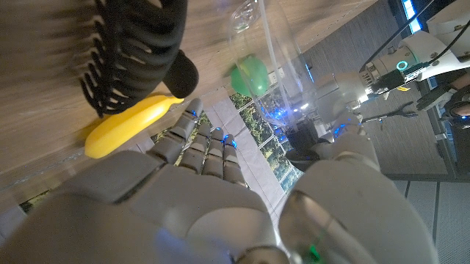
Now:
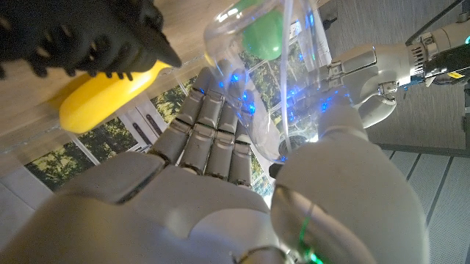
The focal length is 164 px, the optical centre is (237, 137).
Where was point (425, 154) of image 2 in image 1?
[413, 181]
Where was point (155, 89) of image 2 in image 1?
[156, 126]
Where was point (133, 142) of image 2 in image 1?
hidden
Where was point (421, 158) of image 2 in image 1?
[411, 185]
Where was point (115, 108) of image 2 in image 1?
[132, 135]
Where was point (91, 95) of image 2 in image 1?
[115, 125]
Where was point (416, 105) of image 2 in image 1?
[393, 135]
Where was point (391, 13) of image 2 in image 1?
[355, 62]
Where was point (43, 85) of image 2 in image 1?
[84, 116]
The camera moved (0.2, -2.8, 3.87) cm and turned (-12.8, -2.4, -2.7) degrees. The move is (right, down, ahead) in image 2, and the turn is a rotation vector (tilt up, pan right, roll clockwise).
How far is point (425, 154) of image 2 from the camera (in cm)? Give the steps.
Match in image 1: (413, 181)
Lens distortion: small
Corrected for the turn = (413, 181) rotated by (12.8, 2.4, 2.7) degrees = (419, 153)
Disparity in x = 419 − 425 = -6 px, too small to triangulate
Depth ≈ 160.5 cm
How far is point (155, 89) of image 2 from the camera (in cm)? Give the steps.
Match in image 1: (156, 126)
Lens distortion: small
Corrected for the turn = (156, 126) rotated by (12.8, 2.4, 2.7) degrees = (163, 85)
Disparity in x = 163 − 155 = 8 px, too small to triangulate
Depth ≈ 40.6 cm
